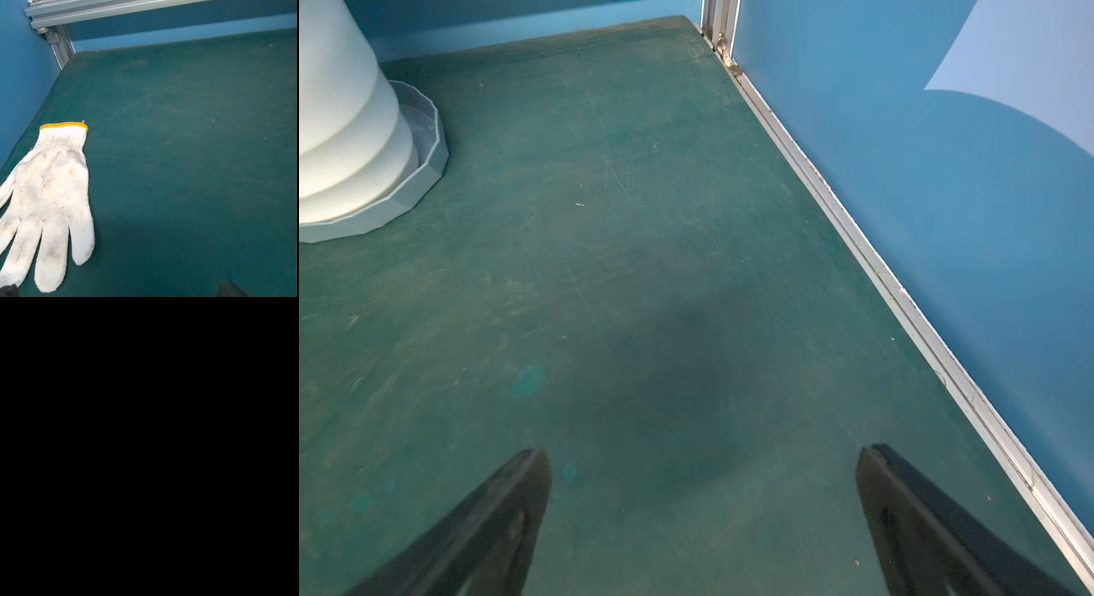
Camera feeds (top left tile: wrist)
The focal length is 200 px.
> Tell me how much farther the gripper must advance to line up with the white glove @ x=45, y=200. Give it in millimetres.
Something like 129 millimetres.
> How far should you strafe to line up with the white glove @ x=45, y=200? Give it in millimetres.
It's 83 millimetres left.
